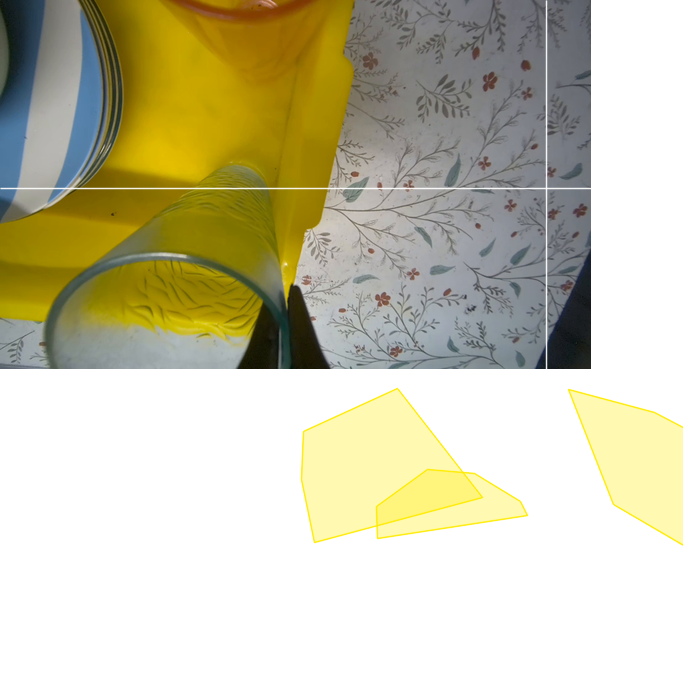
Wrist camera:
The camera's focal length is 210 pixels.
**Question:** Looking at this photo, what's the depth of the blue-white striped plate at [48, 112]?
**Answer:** Around 14.6 centimeters.

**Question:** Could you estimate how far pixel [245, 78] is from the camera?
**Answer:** The depth is 18.8 centimeters.

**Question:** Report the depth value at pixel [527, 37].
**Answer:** Close to 20.4 centimeters.

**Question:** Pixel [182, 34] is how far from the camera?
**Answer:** 17.7 centimeters from the camera.

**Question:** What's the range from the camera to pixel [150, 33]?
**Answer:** Roughly 17.5 centimeters from the viewpoint.

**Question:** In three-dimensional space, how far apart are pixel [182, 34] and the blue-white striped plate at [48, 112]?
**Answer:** My estimate is 11.2 centimeters.

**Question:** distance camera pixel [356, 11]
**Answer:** I'd say 18.9 centimeters.

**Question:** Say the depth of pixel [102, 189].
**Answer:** About 19.5 centimeters from the camera.

